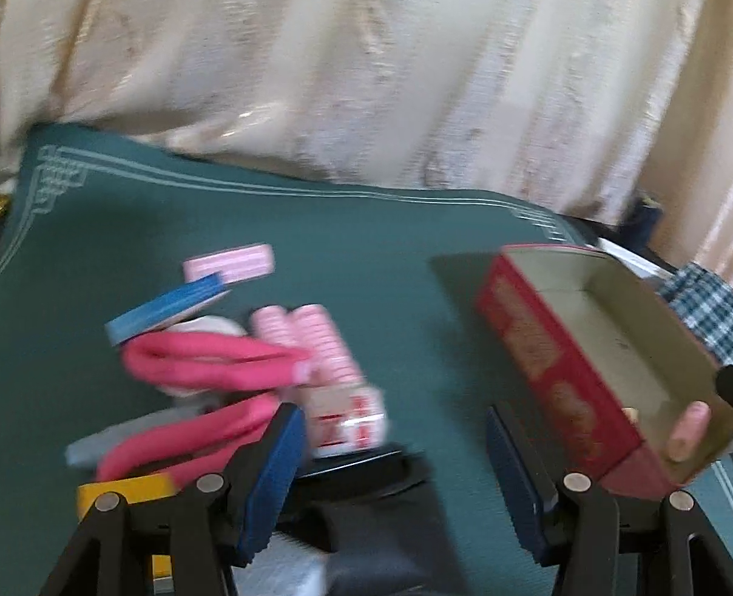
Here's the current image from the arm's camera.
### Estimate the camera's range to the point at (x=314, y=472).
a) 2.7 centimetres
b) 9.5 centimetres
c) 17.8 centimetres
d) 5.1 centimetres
c

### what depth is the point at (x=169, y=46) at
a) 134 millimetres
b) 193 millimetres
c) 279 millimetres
c

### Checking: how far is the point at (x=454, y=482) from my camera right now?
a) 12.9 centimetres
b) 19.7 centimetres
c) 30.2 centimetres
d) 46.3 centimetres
b

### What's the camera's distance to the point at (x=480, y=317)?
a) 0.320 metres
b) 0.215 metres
a

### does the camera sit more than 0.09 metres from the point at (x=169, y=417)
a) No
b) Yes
b

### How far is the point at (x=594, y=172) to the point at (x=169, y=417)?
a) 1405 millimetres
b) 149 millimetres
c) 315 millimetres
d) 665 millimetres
d

